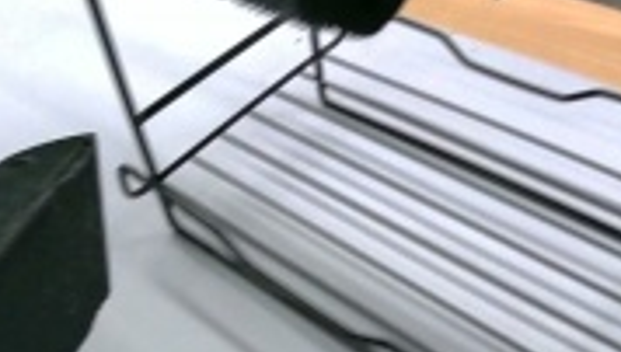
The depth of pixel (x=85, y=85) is 17 inches.
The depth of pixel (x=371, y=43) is 17 inches.
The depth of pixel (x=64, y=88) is 17 inches.
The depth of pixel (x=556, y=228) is 13 inches.
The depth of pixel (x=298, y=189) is 14 inches.
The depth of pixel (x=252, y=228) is 13 inches.
